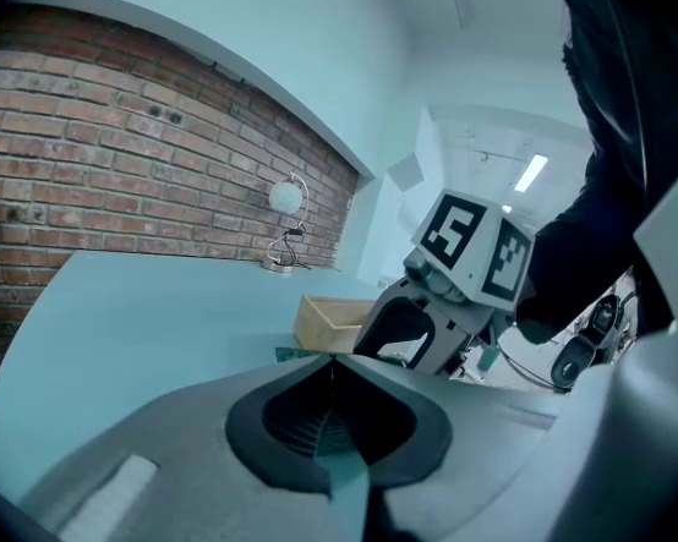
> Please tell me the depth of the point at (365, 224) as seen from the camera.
46.1 in
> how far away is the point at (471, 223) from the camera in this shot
4.6 in
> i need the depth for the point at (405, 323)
8.7 in
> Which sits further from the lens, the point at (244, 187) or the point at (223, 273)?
the point at (244, 187)
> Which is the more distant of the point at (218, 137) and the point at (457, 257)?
the point at (218, 137)
